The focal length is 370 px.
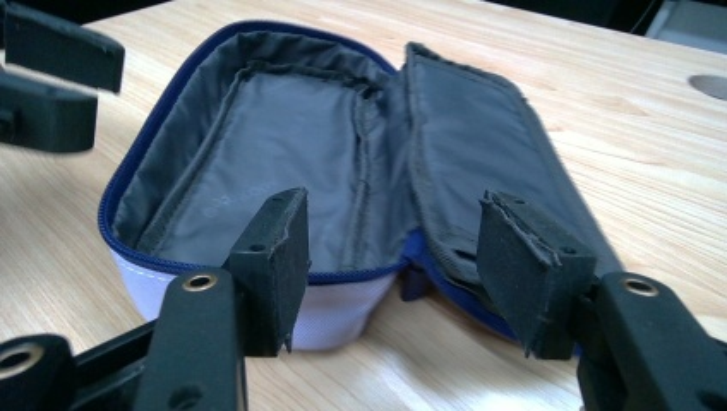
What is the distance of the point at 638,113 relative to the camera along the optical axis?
0.922ft

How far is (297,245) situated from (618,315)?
0.061 m

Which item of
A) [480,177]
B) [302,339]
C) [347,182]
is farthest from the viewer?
[347,182]

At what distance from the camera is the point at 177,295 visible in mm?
63

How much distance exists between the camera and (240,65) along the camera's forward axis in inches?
10.08

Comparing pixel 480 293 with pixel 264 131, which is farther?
pixel 264 131

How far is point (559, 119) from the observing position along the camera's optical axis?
274 mm

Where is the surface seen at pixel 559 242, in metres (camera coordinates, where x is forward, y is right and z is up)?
(0.073, 0.039, -0.007)

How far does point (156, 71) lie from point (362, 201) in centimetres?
24.3

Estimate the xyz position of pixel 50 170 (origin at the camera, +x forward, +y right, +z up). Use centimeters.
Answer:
(22.2, -18.8, 2.1)

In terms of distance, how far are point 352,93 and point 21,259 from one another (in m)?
0.207

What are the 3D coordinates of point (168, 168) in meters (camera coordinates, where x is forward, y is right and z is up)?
(0.178, -0.093, 0.017)

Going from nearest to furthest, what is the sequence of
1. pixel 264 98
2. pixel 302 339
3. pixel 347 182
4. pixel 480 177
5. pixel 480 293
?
1. pixel 480 293
2. pixel 302 339
3. pixel 480 177
4. pixel 347 182
5. pixel 264 98

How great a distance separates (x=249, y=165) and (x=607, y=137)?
240mm

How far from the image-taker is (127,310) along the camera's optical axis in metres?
0.159

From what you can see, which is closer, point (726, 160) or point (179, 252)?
point (179, 252)

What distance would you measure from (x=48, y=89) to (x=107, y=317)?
9.4cm

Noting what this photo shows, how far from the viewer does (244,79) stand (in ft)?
0.843

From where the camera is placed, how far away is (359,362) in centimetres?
14.6

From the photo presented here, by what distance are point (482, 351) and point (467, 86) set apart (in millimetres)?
165

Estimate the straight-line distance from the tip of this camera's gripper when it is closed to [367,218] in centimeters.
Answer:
7.0

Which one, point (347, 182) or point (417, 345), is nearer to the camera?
point (417, 345)

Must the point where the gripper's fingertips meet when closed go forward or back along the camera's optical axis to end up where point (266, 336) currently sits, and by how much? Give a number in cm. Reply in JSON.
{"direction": "back", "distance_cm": 4.2}

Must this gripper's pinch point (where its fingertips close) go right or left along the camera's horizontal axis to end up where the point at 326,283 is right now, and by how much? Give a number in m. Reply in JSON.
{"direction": "left", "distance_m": 0.019}

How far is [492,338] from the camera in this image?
6.03 inches

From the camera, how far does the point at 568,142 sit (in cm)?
25.3

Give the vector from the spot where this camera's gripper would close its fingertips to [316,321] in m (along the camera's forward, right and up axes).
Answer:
(0.009, -0.024, -0.031)
